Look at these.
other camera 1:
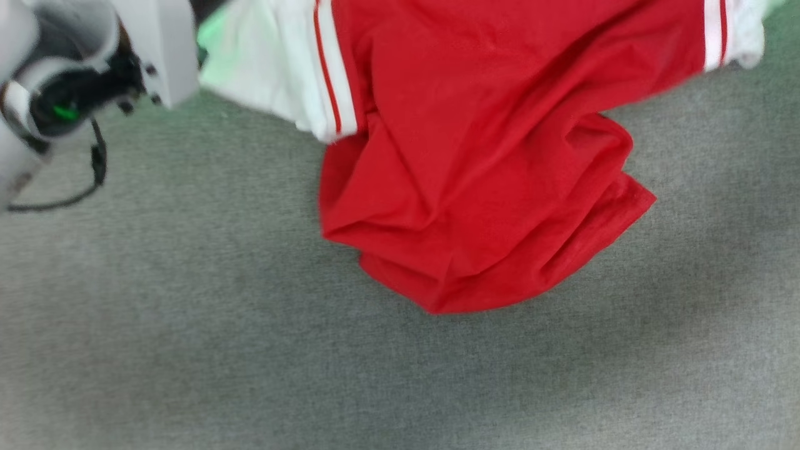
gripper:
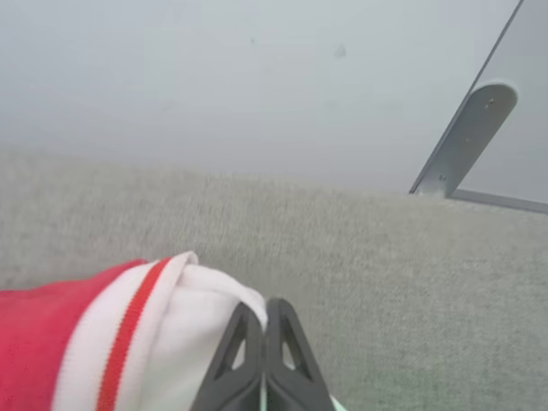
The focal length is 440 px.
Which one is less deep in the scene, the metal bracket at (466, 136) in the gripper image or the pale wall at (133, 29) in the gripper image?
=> The pale wall.
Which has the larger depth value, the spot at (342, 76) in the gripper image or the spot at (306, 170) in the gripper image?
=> The spot at (306, 170) in the gripper image.
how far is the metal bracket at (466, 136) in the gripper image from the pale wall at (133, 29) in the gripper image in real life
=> 0.287 metres.
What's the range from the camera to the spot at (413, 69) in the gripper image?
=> 0.349 metres.
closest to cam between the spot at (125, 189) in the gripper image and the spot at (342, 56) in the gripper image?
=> The spot at (125, 189) in the gripper image.
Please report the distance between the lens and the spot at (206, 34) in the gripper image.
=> 0.343 metres.
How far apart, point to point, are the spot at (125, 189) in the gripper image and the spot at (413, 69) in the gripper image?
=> 0.243 metres.
